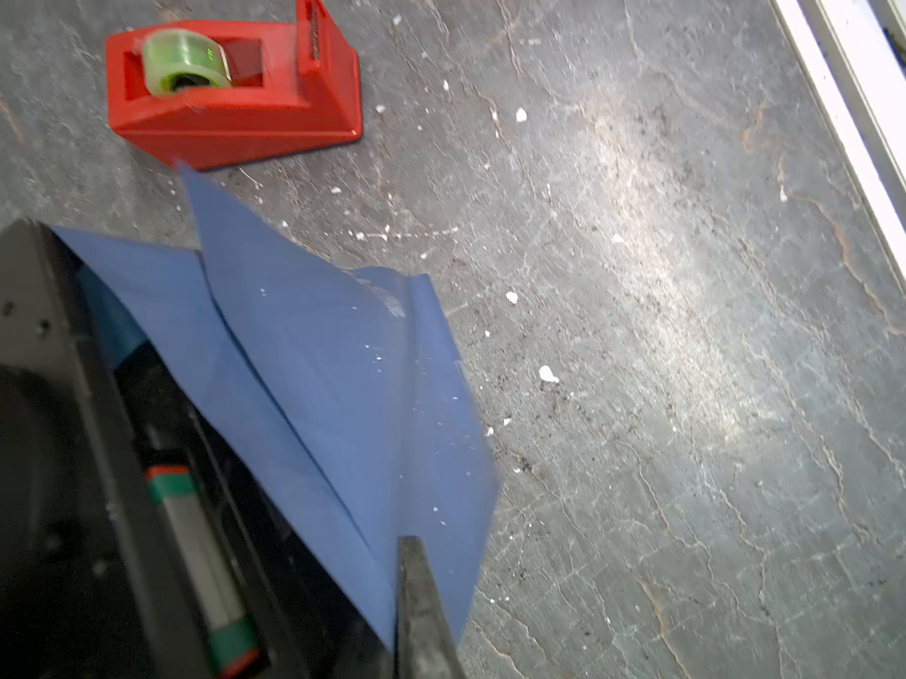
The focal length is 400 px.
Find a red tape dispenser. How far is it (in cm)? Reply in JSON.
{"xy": [220, 93], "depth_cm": 24.4}
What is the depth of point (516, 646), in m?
0.261
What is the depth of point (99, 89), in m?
0.337
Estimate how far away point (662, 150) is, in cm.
25.0
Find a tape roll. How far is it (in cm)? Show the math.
Location: (185, 58)
Endpoints: (143, 64), (225, 55)
Apparent span = √((225 − 143)² + (64 − 55)²) = 82 px
True span ≈ 4.8 cm
Depth = focal length × true span ÷ apparent span = 400 × 4.8 ÷ 82 = 23.4 cm
